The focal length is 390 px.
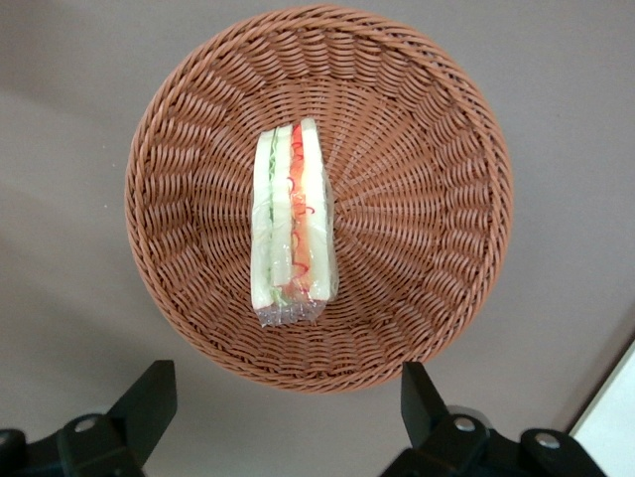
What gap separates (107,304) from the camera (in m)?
0.372

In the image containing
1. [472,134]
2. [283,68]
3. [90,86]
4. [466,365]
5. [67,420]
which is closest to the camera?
[472,134]

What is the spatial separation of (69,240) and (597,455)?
1.811ft

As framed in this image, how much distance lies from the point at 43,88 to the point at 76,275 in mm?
169

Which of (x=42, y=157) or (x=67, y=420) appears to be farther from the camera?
(x=67, y=420)

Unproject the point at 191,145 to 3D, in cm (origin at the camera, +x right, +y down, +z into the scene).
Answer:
(-10.6, -8.1, 31.7)

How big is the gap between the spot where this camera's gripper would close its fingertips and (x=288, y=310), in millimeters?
64

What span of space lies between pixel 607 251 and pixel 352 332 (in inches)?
9.42

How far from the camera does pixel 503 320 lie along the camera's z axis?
0.359m

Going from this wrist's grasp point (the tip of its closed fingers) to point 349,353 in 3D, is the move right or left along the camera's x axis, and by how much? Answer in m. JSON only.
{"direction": "right", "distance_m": 0.038}

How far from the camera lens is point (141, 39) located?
12.64 inches

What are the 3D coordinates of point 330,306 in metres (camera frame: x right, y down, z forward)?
(0.010, 0.057, 0.348)

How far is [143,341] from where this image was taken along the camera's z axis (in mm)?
378

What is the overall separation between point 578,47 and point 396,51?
0.164 m

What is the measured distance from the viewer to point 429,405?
11.4cm

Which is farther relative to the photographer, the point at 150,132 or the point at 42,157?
the point at 42,157

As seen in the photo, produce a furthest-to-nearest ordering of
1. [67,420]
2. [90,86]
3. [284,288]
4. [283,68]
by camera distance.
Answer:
1. [67,420]
2. [90,86]
3. [283,68]
4. [284,288]

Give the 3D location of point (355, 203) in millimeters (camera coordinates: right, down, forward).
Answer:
(30, -34, 326)

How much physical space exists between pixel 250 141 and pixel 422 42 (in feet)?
0.494

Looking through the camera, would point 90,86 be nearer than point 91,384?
Yes

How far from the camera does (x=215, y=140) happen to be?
323mm

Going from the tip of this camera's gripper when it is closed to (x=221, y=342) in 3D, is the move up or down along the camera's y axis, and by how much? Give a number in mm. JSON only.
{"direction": "down", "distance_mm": 31}

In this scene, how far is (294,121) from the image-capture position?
31.5 centimetres

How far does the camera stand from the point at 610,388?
35.9 centimetres

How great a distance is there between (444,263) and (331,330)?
4.59 inches

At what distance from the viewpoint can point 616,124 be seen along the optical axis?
1.050ft

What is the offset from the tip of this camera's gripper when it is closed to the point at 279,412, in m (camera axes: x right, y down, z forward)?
(-0.029, 0.119, 0.225)
